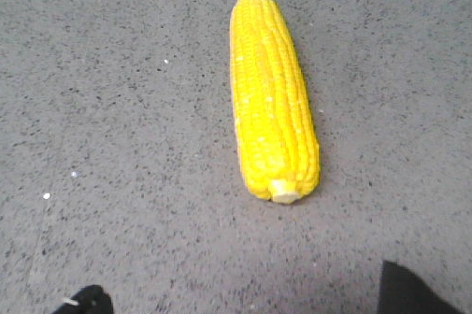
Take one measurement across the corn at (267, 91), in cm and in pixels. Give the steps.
Physical span ≈ 4.8 cm
Edge pixels: (232, 96), (305, 86)
Span in pixels = √((305 − 232)² + (96 − 86)²) = 74 px
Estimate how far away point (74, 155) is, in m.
0.32
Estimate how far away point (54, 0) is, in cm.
37.7
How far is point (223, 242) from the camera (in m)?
0.29
